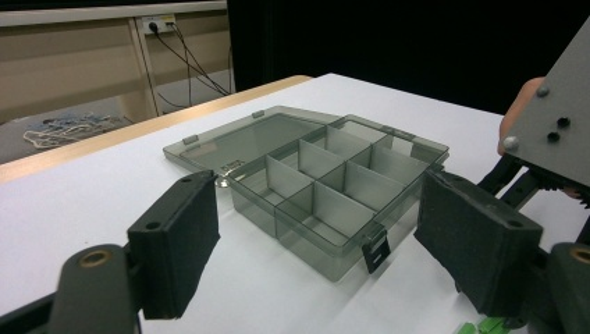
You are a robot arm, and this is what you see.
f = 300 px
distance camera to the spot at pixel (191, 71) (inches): 65
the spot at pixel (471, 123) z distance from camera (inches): 19
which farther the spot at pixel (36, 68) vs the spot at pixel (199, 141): spot at pixel (36, 68)
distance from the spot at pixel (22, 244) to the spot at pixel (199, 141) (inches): 8
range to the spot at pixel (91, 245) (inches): 10
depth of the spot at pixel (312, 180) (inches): 10
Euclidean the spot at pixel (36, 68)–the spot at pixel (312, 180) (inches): 57
